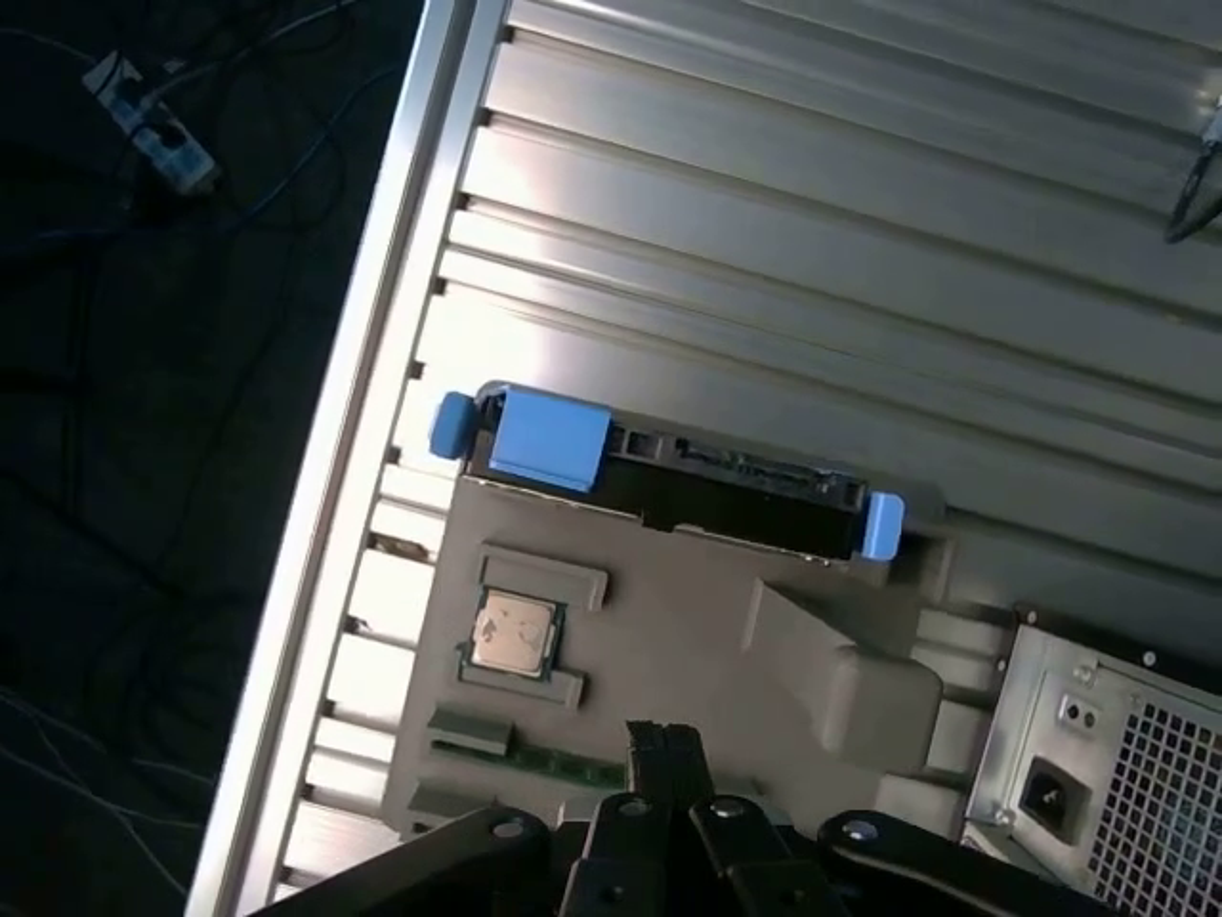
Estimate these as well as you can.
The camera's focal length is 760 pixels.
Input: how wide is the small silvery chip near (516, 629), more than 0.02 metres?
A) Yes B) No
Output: A
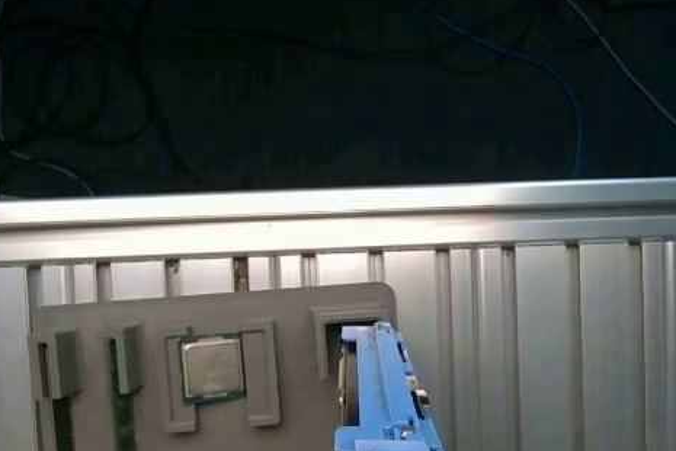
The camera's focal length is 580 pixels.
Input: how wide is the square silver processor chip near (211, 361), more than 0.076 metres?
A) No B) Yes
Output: A
